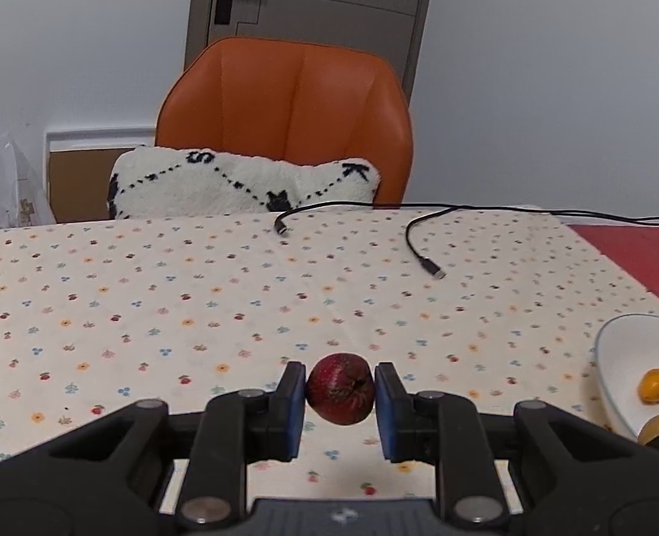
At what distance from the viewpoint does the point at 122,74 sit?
136.1 cm

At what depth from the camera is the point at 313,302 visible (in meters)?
0.354

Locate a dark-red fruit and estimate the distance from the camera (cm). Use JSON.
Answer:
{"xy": [340, 387], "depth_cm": 13.7}

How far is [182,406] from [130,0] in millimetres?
1492

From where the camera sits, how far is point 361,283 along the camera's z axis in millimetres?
386

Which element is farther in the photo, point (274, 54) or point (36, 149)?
point (36, 149)

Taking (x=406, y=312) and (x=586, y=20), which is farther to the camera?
(x=586, y=20)

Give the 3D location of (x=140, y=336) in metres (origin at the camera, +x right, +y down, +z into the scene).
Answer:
(-0.125, 0.045, 0.289)

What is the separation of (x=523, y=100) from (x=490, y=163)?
238 mm

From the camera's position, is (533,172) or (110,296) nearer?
(110,296)

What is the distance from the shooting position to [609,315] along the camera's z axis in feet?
1.301

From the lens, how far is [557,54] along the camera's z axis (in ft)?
3.507

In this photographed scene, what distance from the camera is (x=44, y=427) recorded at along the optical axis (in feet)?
0.684

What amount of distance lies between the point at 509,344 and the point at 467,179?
1.253 metres

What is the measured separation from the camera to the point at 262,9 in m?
1.405

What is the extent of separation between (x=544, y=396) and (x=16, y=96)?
5.514 ft

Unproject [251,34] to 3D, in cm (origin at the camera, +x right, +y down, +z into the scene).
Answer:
(-27.3, -80.2, 144.1)

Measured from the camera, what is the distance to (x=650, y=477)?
5.7 cm
